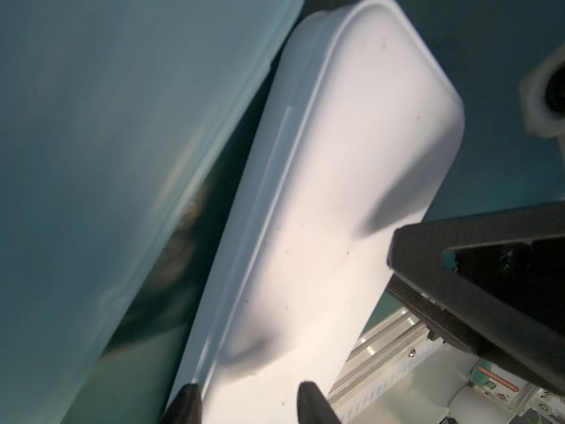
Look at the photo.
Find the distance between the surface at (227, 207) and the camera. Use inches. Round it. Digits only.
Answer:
4
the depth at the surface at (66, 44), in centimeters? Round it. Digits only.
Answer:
5
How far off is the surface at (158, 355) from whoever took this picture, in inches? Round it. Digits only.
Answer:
4
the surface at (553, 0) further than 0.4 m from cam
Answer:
nope
